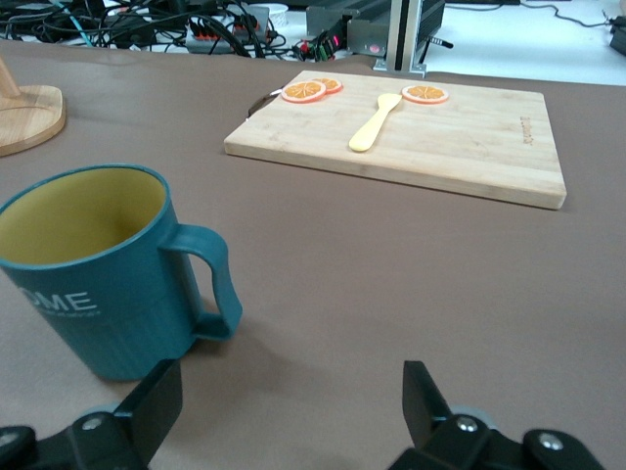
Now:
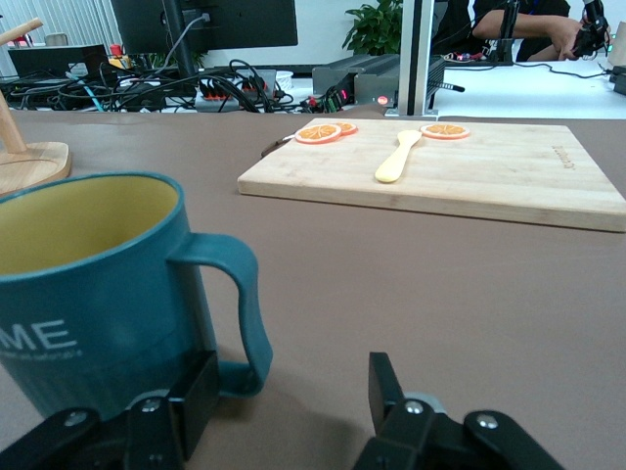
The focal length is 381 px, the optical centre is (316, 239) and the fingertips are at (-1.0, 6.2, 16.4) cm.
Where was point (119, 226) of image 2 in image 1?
[118, 209]
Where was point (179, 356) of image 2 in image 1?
[170, 313]
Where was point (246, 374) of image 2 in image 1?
[221, 324]
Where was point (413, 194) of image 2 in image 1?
[380, 165]
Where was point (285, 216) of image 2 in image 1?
[265, 180]
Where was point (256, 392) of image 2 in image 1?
[229, 337]
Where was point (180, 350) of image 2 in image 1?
[171, 306]
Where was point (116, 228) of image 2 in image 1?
[116, 211]
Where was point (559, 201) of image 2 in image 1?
[507, 179]
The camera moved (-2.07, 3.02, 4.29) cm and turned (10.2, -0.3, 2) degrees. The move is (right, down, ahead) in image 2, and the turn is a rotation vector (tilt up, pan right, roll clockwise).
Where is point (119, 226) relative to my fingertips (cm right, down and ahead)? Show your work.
Same point in image 1: (118, 209)
Lens distortion: small
Corrected for the turn = (118, 209) rotated by (-10.2, 0.3, -2) degrees = (120, 284)
Shift in y = 284 - 226 = 58 px
Pixels from centre = 284 - 239 = 45 px
Depth = (focal length · move down - pixels from centre · move ahead) / shift = (381 · 3.02 - 45 · 4.29) / 58 = (1150.62 - 193.05) / 58 = 957.57 / 58 = 16.5 cm
Right of the camera = (x - centre x) · depth / focal length = (119 - 316) · 16.5 / 381 = -8.5 cm
Down from the camera = (y - centre y) · depth / focal length = (226 - 239) · 16.5 / 381 = -0.6 cm
Offset = (right, down, depth) - fingertips = (-8.5, -0.6, 16.5) - (-1.0, 6.2, 16.4) = (-7.5, -6.8, 0.1) cm
Between the fingers? no
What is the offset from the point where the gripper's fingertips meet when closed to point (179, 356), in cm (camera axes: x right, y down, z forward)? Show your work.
Same point in image 1: (170, 313)
Lens distortion: small
Corrected for the turn = (170, 313) rotated by (-10.2, 0.3, -2) degrees = (169, 392)
Shift in y = 392 - 356 = 36 px
Pixels from centre = 392 - 239 = 153 px
Depth = (focal length · move down - pixels from centre · move ahead) / shift = (381 · 3.02 - 153 · 4.29) / 36 = (1150.62 - 656.37) / 36 = 494.25 / 36 = 13.7 cm
Right of the camera = (x - centre x) · depth / focal length = (179 - 316) · 13.7 / 381 = -4.9 cm
Down from the camera = (y - centre y) · depth / focal length = (356 - 239) · 13.7 / 381 = 4.2 cm
Offset = (right, down, depth) - fingertips = (-4.9, 4.2, 13.7) - (-1.0, 6.2, 16.4) = (-3.9, -2.0, -2.7) cm
Between the fingers? no
